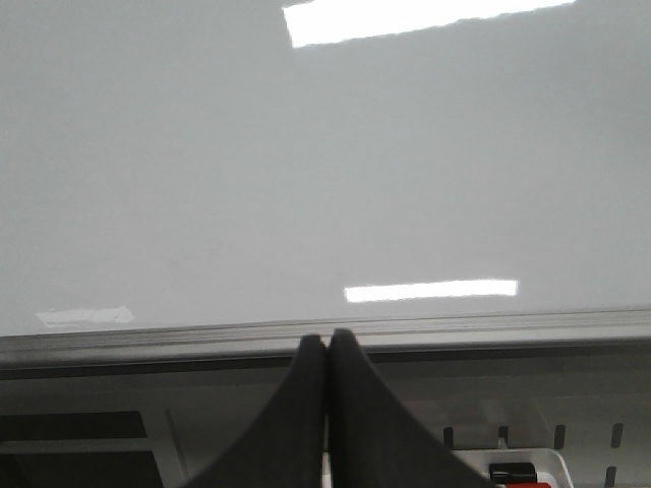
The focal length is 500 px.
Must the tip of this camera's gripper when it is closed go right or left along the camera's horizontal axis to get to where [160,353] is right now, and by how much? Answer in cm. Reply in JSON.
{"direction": "left", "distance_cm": 10.6}

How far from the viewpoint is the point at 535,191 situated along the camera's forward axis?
0.301 meters

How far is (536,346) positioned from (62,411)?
34.1 centimetres

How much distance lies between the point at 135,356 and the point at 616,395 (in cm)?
31.9

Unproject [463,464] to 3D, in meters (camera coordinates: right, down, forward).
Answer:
(0.018, 0.030, 0.066)

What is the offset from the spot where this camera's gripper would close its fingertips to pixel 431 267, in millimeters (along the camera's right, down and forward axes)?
(61, -11, 185)

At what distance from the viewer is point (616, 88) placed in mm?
302

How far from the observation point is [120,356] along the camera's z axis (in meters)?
0.313

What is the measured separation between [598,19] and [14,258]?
1.332 feet

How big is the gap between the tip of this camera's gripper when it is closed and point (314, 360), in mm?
21

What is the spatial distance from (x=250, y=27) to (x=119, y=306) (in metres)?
0.205

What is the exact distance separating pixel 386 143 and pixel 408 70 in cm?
5.0

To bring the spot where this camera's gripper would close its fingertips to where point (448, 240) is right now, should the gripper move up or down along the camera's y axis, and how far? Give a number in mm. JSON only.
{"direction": "up", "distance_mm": 27}

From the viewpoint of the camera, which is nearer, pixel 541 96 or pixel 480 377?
pixel 541 96

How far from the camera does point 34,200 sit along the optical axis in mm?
345

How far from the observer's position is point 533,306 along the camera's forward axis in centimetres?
29.1

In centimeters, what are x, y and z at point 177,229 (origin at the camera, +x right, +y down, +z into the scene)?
(-10.0, -0.3, 32.7)

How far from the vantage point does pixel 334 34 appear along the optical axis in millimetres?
330

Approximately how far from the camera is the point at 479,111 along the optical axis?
1.021 ft

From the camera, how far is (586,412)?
1.156 feet

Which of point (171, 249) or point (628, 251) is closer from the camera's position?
point (628, 251)

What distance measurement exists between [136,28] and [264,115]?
0.377ft

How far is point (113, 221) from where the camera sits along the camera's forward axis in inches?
13.16

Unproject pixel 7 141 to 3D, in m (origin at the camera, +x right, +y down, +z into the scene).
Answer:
(-0.228, -0.065, 0.356)
